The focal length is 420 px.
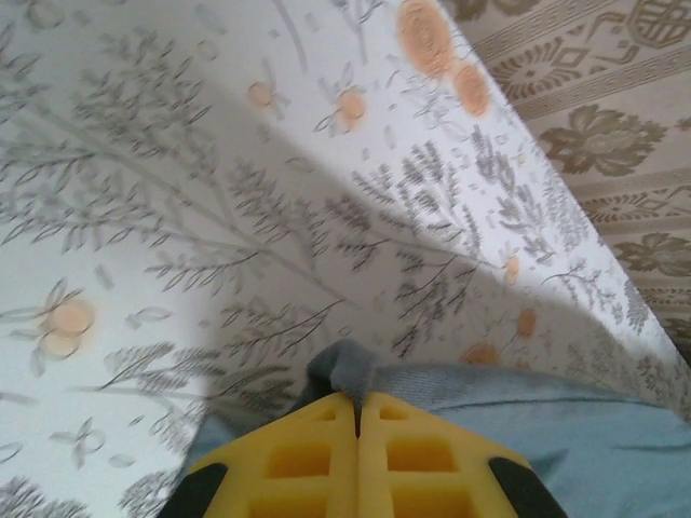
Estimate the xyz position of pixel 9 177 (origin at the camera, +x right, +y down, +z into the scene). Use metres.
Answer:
(-0.091, -0.022, 0.112)

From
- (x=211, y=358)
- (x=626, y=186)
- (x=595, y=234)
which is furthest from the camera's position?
(x=595, y=234)

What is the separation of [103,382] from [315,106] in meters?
0.125

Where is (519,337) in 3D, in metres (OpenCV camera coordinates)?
(0.104, 0.047, 0.255)

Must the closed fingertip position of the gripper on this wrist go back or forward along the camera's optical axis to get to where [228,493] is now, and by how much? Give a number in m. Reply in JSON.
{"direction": "back", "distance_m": 0.037}

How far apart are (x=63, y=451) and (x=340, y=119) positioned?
15.0 centimetres

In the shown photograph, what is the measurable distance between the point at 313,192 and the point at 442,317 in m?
0.094

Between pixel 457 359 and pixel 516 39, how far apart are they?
18.4cm

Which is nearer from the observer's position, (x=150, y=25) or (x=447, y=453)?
(x=447, y=453)

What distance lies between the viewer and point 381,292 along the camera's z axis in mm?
189

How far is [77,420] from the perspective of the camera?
120 millimetres

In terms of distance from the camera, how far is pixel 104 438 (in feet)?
0.405

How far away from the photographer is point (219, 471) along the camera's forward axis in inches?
2.45

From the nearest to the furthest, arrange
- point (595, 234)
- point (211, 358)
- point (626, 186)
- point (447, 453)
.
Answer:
point (447, 453)
point (211, 358)
point (626, 186)
point (595, 234)

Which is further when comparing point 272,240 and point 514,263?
point 514,263

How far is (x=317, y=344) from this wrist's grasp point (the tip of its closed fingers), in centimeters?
7.7

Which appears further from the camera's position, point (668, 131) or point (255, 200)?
point (668, 131)

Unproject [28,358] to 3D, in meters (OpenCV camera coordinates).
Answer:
(-0.087, 0.027, 0.113)

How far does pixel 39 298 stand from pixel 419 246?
15.0cm

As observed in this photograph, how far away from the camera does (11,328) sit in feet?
0.365

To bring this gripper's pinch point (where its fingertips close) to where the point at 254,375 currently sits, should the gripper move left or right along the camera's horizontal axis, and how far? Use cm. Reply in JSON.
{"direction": "left", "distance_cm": 3.6}

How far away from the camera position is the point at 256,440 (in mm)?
71

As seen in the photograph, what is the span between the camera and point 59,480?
11.7 centimetres

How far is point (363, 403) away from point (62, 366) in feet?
0.298

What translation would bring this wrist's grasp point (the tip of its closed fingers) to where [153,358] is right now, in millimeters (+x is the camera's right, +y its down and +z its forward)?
(-64, -3, 38)

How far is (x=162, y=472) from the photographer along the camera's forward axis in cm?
13.3

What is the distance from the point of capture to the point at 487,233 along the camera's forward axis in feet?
0.778
